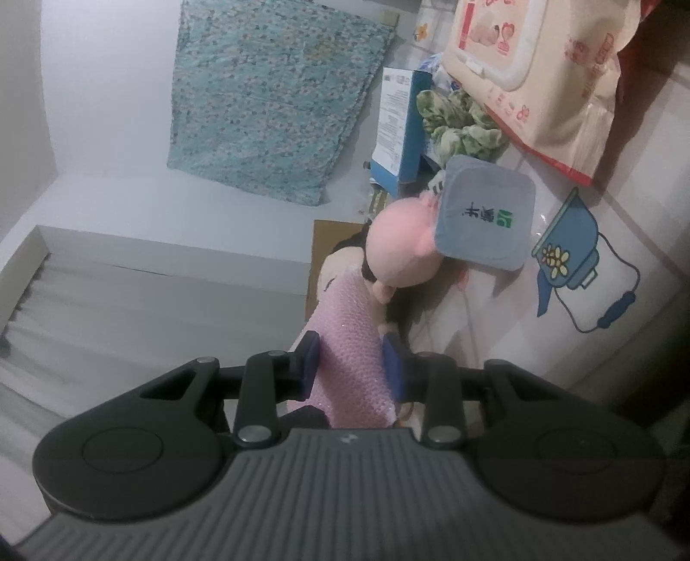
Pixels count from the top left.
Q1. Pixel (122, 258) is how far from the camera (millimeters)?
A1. 1810 millimeters

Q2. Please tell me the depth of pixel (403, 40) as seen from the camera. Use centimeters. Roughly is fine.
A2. 133 centimeters

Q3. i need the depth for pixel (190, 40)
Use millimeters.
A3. 1258 millimeters

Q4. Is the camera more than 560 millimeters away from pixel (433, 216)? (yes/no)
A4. No

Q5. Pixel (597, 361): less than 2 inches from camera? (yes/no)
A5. No

